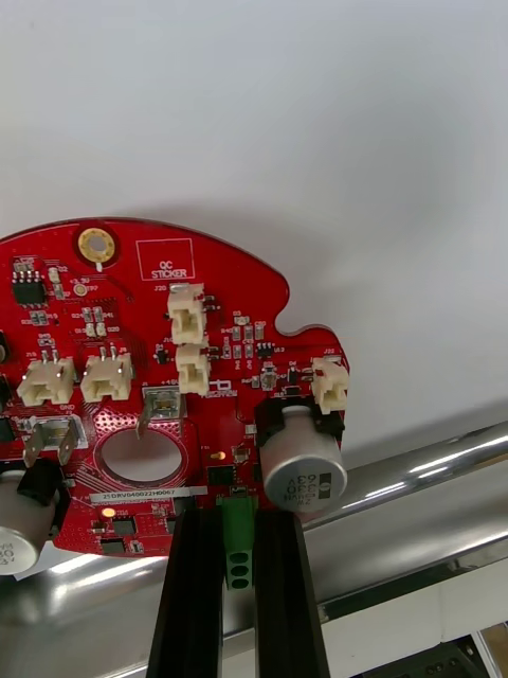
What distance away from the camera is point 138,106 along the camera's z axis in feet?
0.274

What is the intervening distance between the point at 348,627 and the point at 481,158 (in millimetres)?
200

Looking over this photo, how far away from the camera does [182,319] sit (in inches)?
3.27

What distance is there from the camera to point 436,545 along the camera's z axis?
0.127 metres

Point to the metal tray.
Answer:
(424, 476)

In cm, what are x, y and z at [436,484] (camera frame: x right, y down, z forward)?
(6.4, 5.1, 13.6)

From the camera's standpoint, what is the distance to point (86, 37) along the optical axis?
0.254 feet

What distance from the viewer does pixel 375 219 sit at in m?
0.103

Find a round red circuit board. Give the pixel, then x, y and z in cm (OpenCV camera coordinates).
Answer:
(137, 349), at (-2.4, 0.4, 9.2)

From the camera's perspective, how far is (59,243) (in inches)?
3.19

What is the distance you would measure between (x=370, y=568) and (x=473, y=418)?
59 millimetres

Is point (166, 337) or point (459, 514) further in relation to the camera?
point (459, 514)

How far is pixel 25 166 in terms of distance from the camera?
0.085 meters

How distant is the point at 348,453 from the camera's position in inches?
5.38

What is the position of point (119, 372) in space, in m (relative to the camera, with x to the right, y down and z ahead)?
(-0.026, 0.009, 0.088)

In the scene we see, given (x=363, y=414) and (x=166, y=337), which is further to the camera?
(x=363, y=414)

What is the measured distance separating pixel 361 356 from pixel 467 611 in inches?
6.88

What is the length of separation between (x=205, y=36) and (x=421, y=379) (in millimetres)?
107
